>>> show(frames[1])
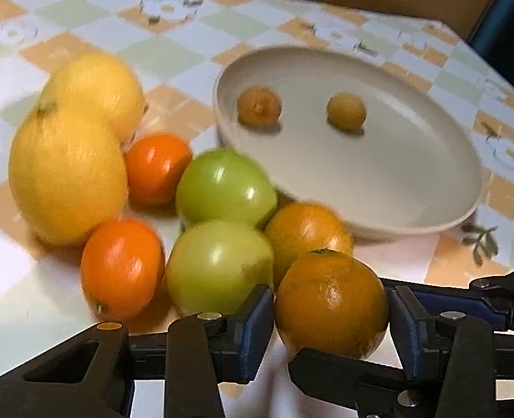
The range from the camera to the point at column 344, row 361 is 13 centimeters.
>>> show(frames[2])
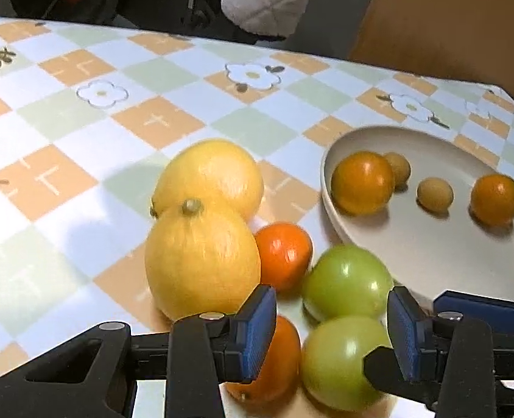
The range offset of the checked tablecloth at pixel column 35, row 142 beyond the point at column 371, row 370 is 12 centimeters.
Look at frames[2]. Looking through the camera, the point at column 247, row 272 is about 21 centimeters away.
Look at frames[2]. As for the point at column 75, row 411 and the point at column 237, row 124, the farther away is the point at column 237, row 124.
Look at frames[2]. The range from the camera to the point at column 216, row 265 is 20 centimeters.
